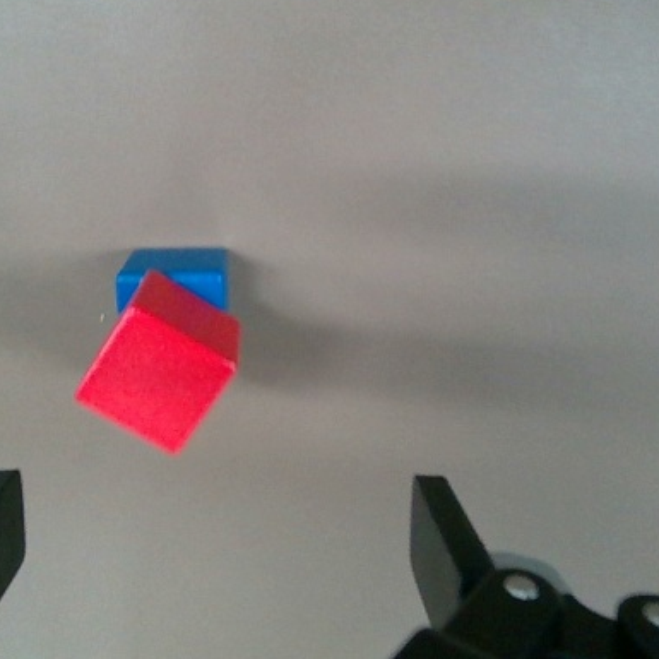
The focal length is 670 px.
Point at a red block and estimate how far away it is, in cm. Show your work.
Pixel: (166, 363)
Edge pixels: (127, 428), (202, 302)
Size in the image = √((202 - 127)² + (428 - 302)²) = 147 px
Real size ≈ 6.3 cm
Distance from the camera = focal length · real size / size in the image = 670 · 6.3 / 147 = 28.7 cm
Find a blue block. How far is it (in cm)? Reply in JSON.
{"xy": [201, 269], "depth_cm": 31.2}
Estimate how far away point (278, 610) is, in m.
0.405
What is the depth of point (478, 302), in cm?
35.5
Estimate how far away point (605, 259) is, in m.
0.349
